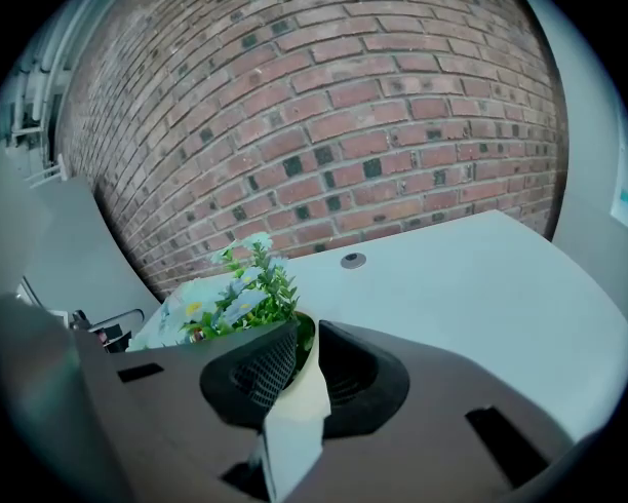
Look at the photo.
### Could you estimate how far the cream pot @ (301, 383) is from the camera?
Maybe 0.173 meters.

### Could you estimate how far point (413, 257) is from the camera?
Maybe 0.297 meters.

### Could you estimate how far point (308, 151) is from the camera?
Maybe 0.315 meters.

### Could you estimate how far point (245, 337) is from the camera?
Maybe 0.081 meters.

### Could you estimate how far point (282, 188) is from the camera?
Maybe 0.365 meters.

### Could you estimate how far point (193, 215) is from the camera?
Maybe 0.418 meters.

